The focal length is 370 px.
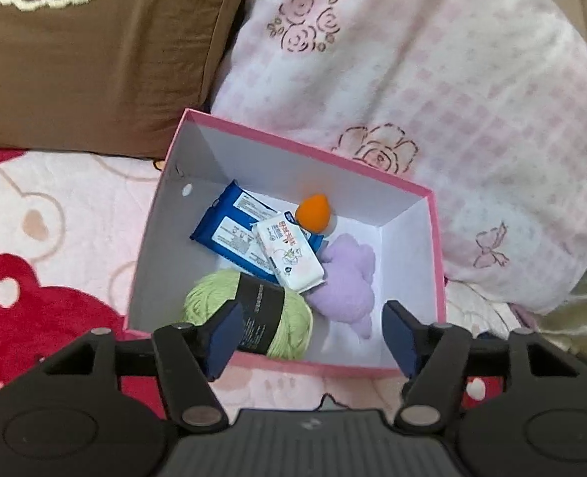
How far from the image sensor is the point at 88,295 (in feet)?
1.044

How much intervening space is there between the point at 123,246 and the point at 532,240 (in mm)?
513

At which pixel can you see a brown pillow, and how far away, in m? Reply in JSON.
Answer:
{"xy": [56, 39], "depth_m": 0.265}

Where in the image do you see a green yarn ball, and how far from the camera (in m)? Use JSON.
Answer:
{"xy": [205, 299], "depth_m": 0.301}

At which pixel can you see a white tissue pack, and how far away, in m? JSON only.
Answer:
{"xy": [289, 256], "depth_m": 0.369}

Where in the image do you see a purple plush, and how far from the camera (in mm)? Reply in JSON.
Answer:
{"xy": [349, 283], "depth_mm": 396}

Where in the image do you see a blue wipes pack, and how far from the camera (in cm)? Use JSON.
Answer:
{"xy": [225, 223], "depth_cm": 38.7}

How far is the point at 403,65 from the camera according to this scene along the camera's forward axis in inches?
13.10

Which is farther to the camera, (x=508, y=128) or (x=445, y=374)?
(x=508, y=128)

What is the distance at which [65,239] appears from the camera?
32.6cm

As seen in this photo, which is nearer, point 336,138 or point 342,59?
point 342,59

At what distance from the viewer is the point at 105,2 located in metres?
0.259

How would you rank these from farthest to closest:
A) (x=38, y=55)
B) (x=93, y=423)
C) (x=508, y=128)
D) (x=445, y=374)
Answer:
(x=508, y=128), (x=38, y=55), (x=445, y=374), (x=93, y=423)

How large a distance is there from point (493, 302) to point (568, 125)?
29.5cm

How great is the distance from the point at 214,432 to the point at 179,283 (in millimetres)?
320

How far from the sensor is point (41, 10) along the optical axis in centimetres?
24.7

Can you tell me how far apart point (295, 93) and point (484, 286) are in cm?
38.1

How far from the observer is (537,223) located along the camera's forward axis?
43.2 centimetres

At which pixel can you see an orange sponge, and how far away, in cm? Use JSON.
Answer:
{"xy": [312, 212], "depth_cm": 41.0}

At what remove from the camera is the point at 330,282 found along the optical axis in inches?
15.42

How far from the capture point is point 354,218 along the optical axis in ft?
1.545

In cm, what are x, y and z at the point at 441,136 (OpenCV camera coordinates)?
(16.6, -11.4, 38.2)

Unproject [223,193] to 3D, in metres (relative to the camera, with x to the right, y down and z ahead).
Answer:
(-0.077, -0.048, 0.400)
